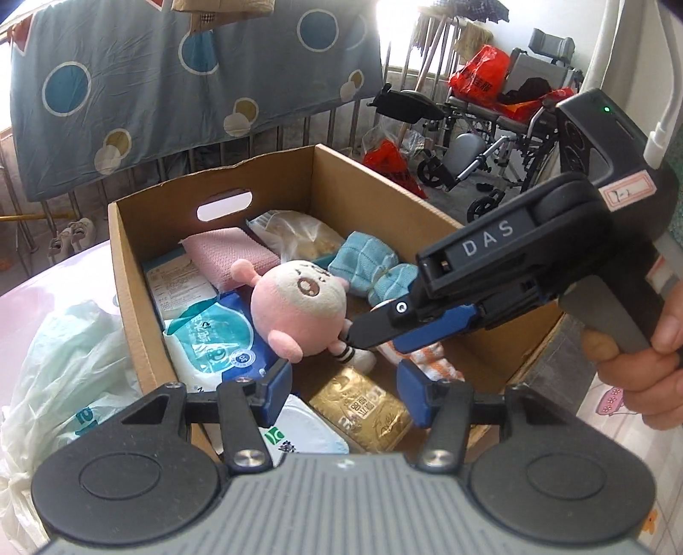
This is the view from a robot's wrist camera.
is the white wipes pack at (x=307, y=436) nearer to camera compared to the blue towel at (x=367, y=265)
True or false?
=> True
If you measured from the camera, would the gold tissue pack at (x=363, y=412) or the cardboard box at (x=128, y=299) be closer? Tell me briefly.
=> Going with the cardboard box.
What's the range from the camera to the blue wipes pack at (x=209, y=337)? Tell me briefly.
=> Estimated at 10.0 in.
